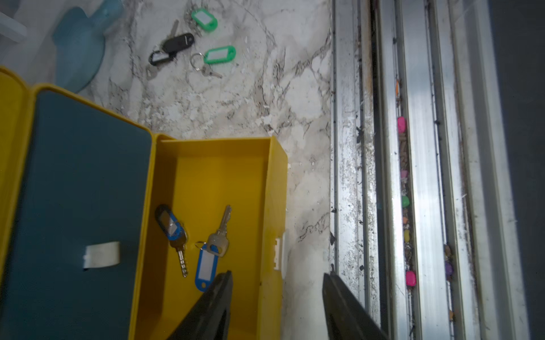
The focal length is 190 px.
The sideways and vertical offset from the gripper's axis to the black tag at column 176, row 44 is fourteen centimetres left and twelve centimetres up.
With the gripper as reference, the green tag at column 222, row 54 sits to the left.
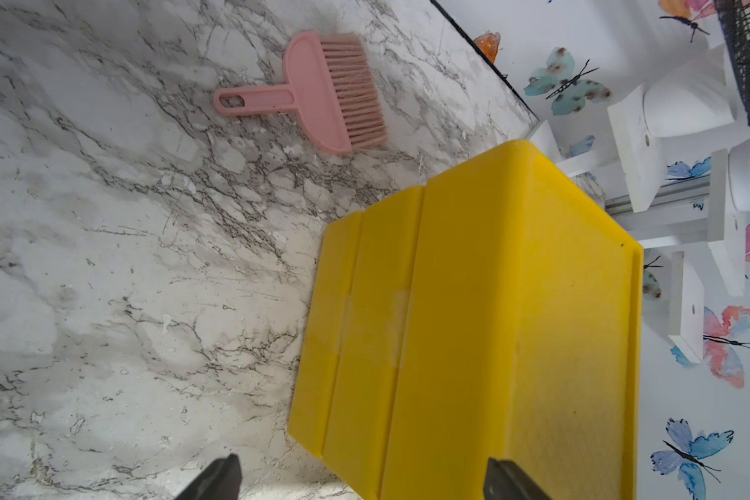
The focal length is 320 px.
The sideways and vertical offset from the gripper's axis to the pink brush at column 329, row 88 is three centimetres left and eleven centimetres up.
